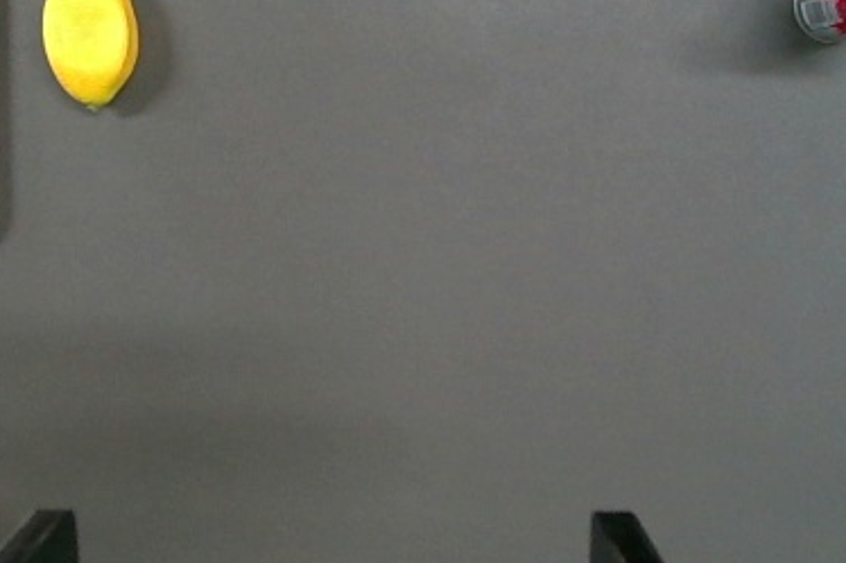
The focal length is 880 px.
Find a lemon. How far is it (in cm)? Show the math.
Pixel: (89, 23)
Edge pixels: (44, 38), (136, 38)
Span in pixels = 136 − 44 = 92 px
Physical span ≈ 5.6 cm
Distance from the camera = focal length × physical span ÷ span in pixels = 880 × 5.6 ÷ 92 = 53.6 cm
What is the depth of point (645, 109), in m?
0.582
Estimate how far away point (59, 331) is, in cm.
60.0
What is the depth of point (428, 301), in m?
0.600
